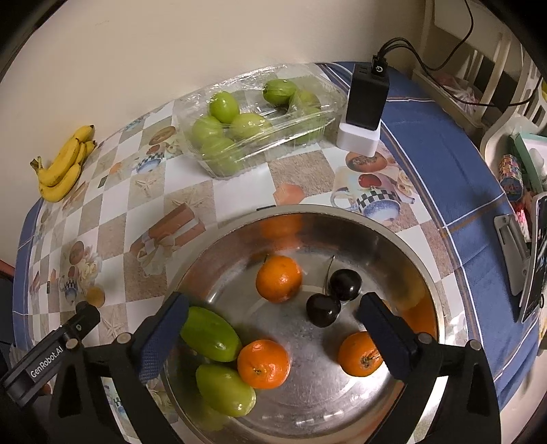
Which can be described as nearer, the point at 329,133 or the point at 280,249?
the point at 280,249

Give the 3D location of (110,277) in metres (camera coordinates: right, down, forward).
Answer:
(-0.203, 0.053, 0.201)

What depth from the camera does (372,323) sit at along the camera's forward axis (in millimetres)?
89

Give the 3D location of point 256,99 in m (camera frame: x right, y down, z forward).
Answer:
(-0.025, -0.202, 0.265)

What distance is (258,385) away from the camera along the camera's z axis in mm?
122

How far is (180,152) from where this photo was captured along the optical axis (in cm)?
25.5

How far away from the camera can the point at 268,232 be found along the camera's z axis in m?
0.174

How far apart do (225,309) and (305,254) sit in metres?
0.085

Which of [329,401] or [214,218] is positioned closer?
[329,401]

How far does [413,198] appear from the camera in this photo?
187mm

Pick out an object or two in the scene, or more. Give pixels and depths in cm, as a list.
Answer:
- metal bowl (342, 213): 15.9 cm
- black charger (368, 99): 15.8 cm

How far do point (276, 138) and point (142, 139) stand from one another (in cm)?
25.9

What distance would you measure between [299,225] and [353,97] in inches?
5.54

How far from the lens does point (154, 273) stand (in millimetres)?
196

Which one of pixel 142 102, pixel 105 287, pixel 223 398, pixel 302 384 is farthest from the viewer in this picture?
pixel 142 102

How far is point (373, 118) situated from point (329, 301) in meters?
0.186

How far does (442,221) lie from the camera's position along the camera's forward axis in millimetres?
174

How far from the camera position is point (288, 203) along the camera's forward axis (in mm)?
203
